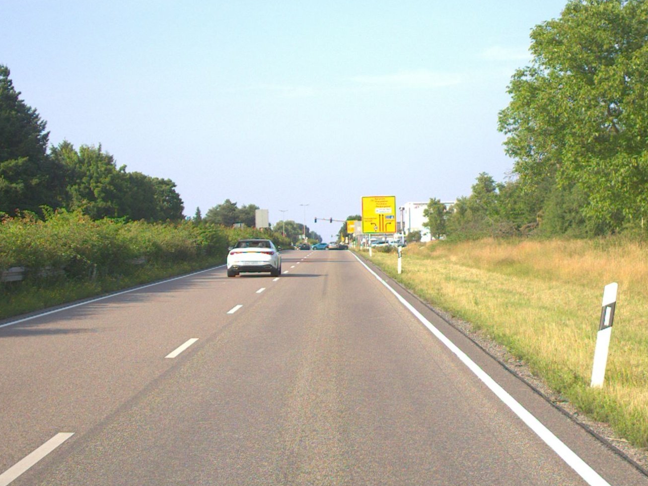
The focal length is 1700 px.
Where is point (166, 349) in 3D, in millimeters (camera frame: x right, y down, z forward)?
(-2058, 1383, 22223)

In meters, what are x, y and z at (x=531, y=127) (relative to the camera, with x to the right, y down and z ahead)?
(7.61, -4.18, 62.23)

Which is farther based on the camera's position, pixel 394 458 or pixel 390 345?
pixel 390 345

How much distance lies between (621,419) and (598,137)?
1890 inches

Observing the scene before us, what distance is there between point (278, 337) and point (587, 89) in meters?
36.1

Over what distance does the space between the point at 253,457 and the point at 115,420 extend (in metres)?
2.55

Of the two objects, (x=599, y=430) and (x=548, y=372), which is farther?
(x=548, y=372)

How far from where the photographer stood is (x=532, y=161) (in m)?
64.1

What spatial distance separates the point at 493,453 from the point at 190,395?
474 centimetres

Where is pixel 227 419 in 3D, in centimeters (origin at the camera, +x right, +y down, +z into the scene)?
(-79, 144, 1397)

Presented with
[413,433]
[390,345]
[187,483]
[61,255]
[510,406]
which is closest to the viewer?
[187,483]

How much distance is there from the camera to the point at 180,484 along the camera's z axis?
10.4 meters

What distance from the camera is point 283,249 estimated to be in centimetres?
6103

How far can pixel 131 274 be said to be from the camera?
167ft

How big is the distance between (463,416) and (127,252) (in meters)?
35.5

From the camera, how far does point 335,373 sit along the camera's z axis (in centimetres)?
1865

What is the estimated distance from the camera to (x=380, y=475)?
10738mm

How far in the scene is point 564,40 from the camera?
2372 inches

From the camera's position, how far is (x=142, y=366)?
19311mm

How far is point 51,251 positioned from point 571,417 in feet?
84.0

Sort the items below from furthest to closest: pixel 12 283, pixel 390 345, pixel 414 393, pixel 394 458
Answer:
pixel 12 283
pixel 390 345
pixel 414 393
pixel 394 458

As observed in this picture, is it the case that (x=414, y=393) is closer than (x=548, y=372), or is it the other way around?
(x=414, y=393)

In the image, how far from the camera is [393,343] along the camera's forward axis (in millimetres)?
23725
